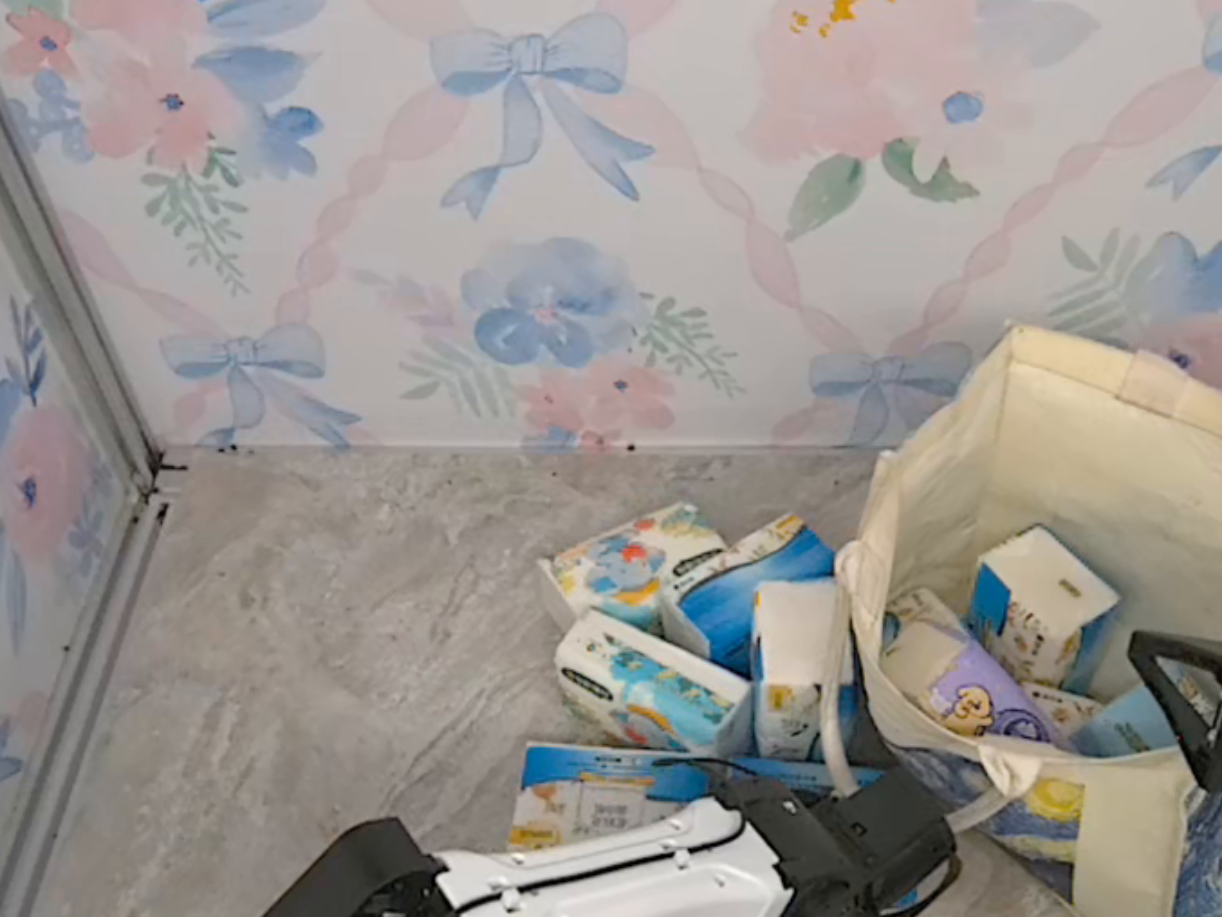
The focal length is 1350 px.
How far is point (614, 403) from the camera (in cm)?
123.5
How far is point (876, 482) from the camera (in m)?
0.869
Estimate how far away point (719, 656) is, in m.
1.007
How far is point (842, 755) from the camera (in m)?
0.907
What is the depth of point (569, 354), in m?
1.192
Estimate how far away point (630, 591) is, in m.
1.067
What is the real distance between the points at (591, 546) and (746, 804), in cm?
48.4
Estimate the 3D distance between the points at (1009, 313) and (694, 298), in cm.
26.9
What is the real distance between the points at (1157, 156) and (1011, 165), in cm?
11.2
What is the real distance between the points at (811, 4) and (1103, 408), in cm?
35.3
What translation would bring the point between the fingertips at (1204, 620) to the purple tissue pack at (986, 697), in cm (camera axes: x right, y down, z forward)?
-6.9, 5.0, 17.3
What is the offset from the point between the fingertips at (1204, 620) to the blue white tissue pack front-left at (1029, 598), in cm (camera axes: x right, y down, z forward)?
-0.5, -1.0, 33.1
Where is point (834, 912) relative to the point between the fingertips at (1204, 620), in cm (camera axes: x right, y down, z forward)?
-17.7, 14.2, 0.9
